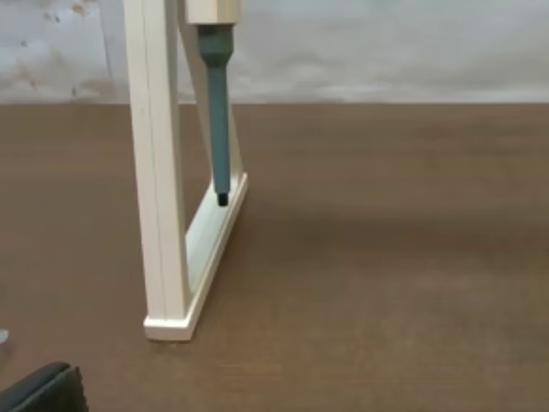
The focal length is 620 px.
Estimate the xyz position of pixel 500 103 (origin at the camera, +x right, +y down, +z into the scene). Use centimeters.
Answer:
(22.9, -10.4, 59.9)

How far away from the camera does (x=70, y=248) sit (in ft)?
1.44

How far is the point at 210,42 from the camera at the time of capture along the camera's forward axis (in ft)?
0.90

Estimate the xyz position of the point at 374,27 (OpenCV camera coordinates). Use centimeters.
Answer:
(9.7, -17.1, 57.9)

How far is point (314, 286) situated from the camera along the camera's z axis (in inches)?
15.20

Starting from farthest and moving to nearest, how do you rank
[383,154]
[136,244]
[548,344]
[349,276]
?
[383,154]
[136,244]
[349,276]
[548,344]

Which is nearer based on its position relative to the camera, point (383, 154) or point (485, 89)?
point (383, 154)

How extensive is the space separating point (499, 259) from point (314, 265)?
0.397ft

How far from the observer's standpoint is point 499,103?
0.60 meters

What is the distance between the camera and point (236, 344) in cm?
34.9

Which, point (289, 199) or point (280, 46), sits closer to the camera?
point (289, 199)

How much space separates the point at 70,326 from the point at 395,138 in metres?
0.31

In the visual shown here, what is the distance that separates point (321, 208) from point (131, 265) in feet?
0.46

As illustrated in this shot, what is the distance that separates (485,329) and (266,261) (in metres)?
0.14

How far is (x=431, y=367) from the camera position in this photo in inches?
12.70

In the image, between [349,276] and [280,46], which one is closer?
[349,276]

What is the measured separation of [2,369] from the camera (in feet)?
1.14

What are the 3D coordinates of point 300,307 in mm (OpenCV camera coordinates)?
(17, 60, 370)

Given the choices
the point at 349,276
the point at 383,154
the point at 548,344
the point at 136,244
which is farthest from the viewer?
the point at 383,154

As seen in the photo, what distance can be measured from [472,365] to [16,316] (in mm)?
263

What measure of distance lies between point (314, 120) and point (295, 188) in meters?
0.12

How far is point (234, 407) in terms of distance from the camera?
0.31 metres

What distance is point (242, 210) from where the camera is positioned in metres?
0.46
